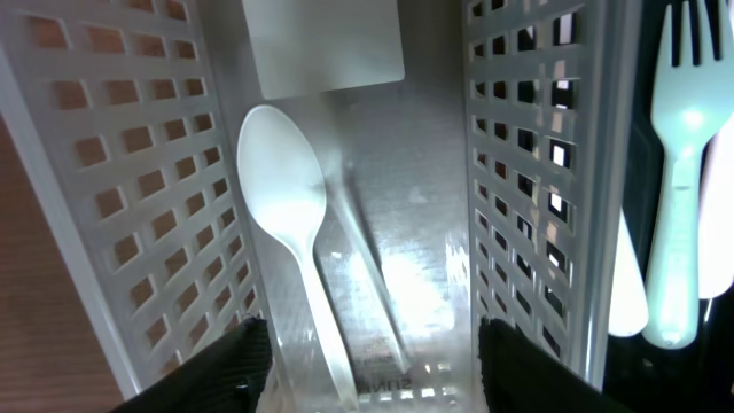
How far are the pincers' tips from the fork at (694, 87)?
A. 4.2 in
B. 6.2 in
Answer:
B. 6.2 in
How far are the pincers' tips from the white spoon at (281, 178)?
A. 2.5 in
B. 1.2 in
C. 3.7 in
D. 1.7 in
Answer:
C. 3.7 in
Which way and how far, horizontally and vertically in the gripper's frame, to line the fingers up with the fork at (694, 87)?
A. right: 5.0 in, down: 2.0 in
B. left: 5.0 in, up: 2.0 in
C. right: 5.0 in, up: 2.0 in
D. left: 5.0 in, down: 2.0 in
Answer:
C. right: 5.0 in, up: 2.0 in
